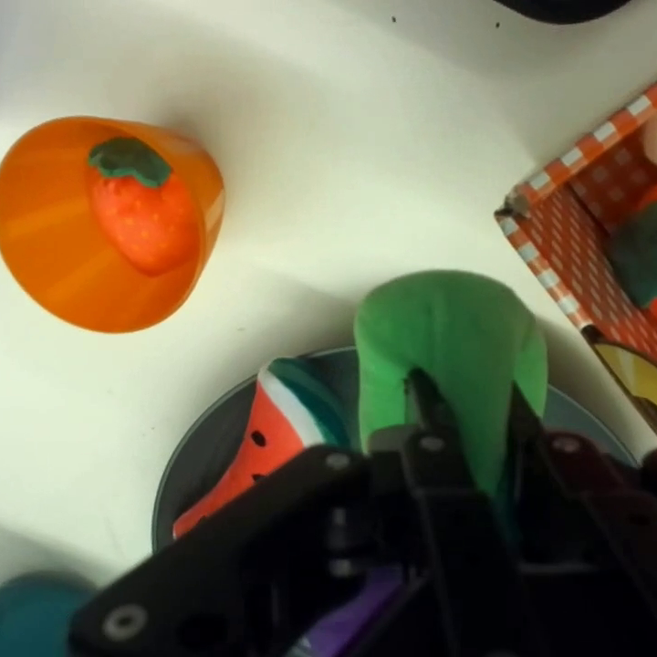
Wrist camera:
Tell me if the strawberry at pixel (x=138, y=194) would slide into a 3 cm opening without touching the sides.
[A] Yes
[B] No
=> [B] No
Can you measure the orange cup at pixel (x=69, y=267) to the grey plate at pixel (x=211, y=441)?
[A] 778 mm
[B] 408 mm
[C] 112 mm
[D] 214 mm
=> [C] 112 mm
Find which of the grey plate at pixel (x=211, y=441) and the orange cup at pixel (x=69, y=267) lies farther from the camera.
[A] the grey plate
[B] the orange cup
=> [A] the grey plate
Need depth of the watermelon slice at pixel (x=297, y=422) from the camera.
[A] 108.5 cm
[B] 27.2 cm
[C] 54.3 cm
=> [B] 27.2 cm
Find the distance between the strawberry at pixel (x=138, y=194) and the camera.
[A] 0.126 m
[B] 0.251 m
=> [B] 0.251 m
